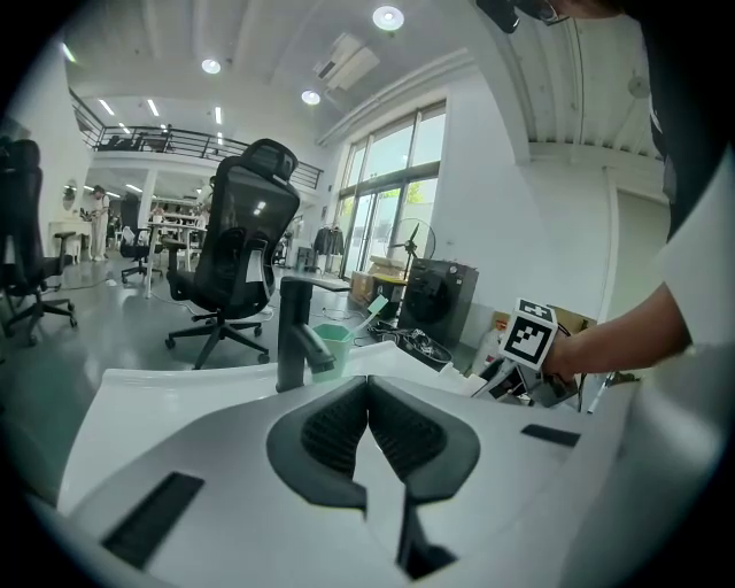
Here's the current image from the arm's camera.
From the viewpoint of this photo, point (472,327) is 200cm away.
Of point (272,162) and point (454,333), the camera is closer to point (272,162).
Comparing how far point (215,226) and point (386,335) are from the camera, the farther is point (386,335).
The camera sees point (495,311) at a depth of 185cm.
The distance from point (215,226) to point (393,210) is 368cm.
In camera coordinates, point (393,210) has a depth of 368cm.
